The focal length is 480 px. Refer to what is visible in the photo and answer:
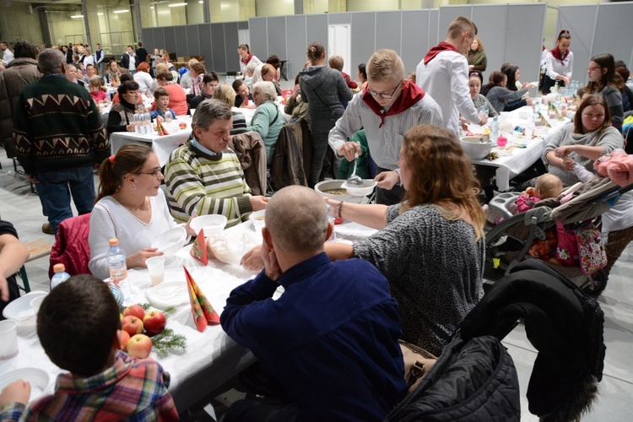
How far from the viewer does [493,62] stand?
1057 cm

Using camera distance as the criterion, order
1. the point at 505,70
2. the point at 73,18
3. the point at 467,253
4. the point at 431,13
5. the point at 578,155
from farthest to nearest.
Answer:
the point at 73,18
the point at 431,13
the point at 505,70
the point at 578,155
the point at 467,253

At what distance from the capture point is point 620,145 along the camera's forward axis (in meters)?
3.35

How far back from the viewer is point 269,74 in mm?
6711

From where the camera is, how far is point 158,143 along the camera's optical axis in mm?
4680

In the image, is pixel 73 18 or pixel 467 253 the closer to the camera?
pixel 467 253

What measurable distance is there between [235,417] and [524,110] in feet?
17.4

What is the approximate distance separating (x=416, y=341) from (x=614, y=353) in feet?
5.44

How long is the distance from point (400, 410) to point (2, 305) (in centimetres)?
155

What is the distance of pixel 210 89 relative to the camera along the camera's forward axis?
608 centimetres

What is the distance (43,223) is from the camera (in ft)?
15.4

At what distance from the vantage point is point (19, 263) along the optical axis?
1849 millimetres

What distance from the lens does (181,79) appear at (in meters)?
9.60

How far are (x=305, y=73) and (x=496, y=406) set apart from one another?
14.5 feet

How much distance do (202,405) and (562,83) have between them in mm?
8713

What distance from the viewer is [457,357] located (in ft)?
4.09

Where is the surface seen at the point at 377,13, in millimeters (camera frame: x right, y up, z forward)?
(1536, 4948, 11977)

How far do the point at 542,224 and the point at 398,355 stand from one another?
1.90 meters

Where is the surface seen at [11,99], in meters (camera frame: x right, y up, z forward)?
(-3.28, 1.20, 5.13)

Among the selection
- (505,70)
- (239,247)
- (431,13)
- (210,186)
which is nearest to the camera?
(239,247)

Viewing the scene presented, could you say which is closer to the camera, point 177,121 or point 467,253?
point 467,253

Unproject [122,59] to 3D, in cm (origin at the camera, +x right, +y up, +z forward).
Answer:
(-608, 476, 1498)

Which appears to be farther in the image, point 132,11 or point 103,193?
point 132,11
